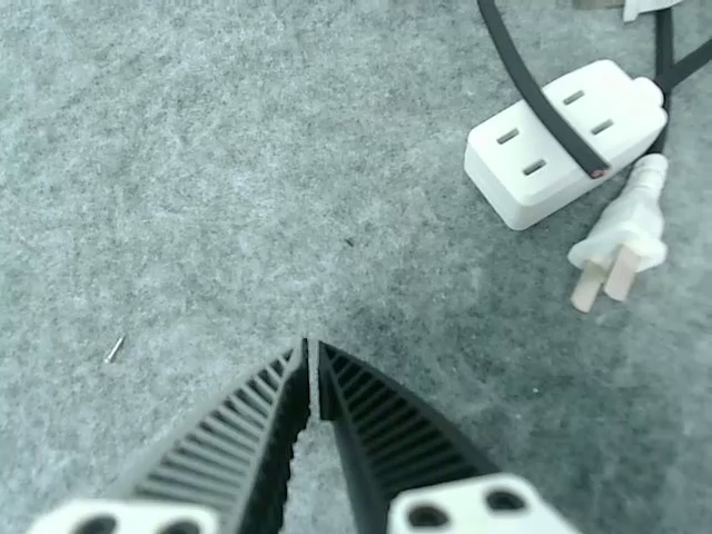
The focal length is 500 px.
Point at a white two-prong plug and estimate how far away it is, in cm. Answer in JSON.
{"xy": [624, 245], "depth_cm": 12.9}
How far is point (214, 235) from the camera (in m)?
0.175
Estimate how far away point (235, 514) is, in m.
0.076
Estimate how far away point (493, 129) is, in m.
0.143
